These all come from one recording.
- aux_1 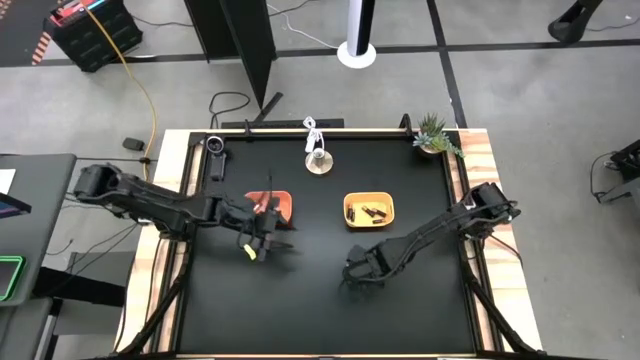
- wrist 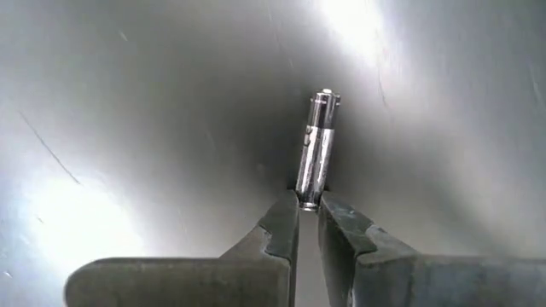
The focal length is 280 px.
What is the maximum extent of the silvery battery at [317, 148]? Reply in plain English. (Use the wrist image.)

Around 1.8 in long.

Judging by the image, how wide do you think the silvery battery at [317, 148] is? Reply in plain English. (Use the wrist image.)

roughly 0.4 in

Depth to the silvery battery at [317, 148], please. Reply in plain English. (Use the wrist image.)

I'd say 4.1 in.

